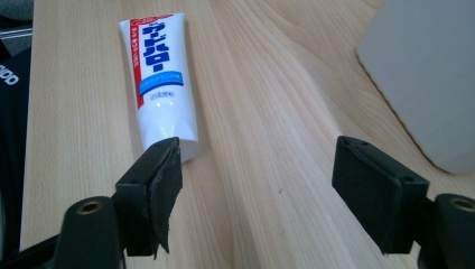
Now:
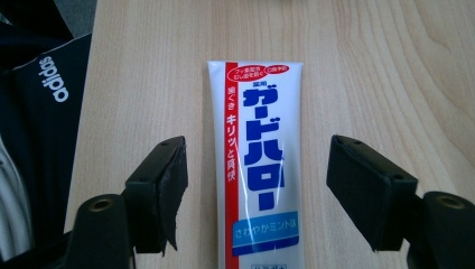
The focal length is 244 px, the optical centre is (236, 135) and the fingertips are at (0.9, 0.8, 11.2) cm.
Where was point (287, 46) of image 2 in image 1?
[175, 10]
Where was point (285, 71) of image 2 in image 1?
[170, 16]
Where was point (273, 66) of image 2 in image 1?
[162, 15]
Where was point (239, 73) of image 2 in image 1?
[139, 21]
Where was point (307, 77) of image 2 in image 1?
[192, 25]
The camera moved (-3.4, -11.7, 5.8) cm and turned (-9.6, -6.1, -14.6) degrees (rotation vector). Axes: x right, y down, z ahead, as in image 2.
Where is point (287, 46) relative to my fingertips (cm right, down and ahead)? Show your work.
Same point in image 1: (175, 10)
Lens distortion: small
With the camera's turn undone = (175, 10) rotated by (9.6, 6.1, 14.6) degrees = (238, -54)
Shift in y = -54 - 46 = -100 px
Pixels from centre = -54 - 135 = -189 px
Depth = (focal length * move down - pixels from centre * move ahead) / shift = (244 * (-11.7) - (-189) * 5.8) / (-100) = (-2854.8 - (-1096.2)) / (-100) = -1758.6 / (-100) = 17.6 cm
Right of the camera = (x - centre x) * depth / focal length = (287 - 236) * 17.6 / 244 = 3.7 cm
Down from the camera = (y - centre y) * depth / focal length = (46 - 135) * 17.6 / 244 = -6.4 cm
From the fingertips = (right, down, depth) - fingertips = (3.7, -6.4, 17.6) - (0.9, 0.8, 11.2) = (2.8, -7.2, 6.4) cm
Between the fingers? no
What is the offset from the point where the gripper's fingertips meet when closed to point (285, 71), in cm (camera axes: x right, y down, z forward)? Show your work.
Same point in image 1: (170, 16)
Lens distortion: small
With the camera's turn undone = (170, 16) rotated by (9.6, 6.1, 14.6) degrees = (232, -48)
Shift in y = -48 - 71 = -119 px
Pixels from centre = -48 - 135 = -183 px
Depth = (focal length * move down - pixels from centre * move ahead) / shift = (244 * (-11.7) - (-183) * 5.8) / (-119) = (-2854.8 - (-1061.4)) / (-119) = -1793.4 / (-119) = 15.1 cm
Right of the camera = (x - centre x) * depth / focal length = (285 - 236) * 15.1 / 244 = 3.0 cm
Down from the camera = (y - centre y) * depth / focal length = (71 - 135) * 15.1 / 244 = -4.0 cm
From the fingertips = (right, down, depth) - fingertips = (3.0, -4.0, 15.1) - (0.9, 0.8, 11.2) = (2.1, -4.8, 3.9) cm
Between the fingers? no
